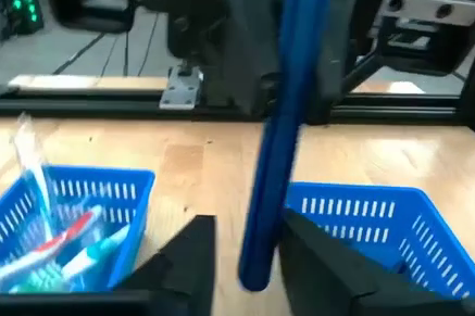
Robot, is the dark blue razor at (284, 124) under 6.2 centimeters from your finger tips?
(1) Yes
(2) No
(1) Yes
